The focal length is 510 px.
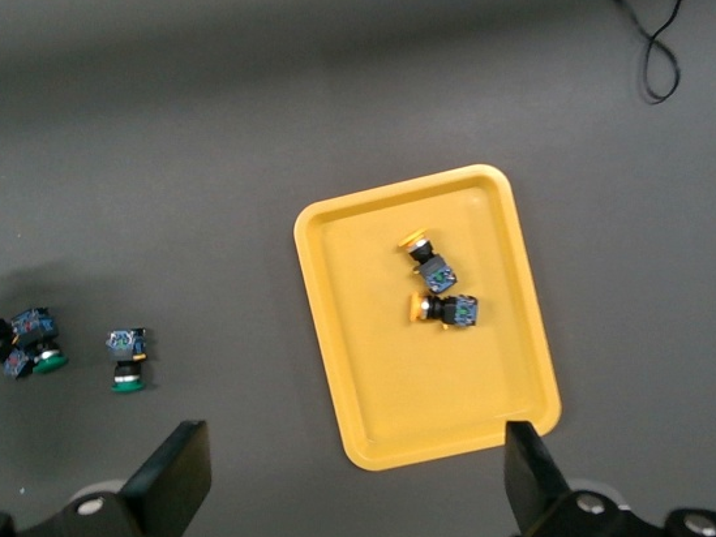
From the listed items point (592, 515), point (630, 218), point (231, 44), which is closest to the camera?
point (592, 515)

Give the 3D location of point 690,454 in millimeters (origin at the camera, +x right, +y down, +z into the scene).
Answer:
(411, 230, 603)

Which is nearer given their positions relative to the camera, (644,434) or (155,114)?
(644,434)

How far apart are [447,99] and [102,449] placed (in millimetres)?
643

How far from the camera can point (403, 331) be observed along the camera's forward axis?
0.634 meters

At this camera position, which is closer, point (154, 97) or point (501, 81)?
point (501, 81)

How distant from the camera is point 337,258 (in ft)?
2.095

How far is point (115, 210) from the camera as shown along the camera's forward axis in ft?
2.200

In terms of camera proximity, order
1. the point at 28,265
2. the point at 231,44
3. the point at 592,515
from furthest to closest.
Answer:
the point at 28,265 > the point at 231,44 > the point at 592,515

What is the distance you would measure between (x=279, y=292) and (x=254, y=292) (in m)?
0.032

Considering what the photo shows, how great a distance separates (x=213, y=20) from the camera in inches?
25.35

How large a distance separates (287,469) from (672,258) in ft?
1.810

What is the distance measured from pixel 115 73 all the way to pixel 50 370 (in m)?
0.403

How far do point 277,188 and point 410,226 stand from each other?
0.175m

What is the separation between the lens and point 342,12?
0.625 metres

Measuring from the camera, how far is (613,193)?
1.965ft

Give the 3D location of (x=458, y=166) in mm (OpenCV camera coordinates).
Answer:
(125, -127, 618)

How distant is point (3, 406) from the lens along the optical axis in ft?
2.302

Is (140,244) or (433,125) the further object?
(140,244)

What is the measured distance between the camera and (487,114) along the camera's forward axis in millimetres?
611

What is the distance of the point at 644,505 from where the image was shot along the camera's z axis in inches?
24.10

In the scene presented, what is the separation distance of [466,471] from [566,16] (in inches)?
22.76

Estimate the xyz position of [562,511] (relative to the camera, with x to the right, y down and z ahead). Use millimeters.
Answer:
(43, 51, 104)
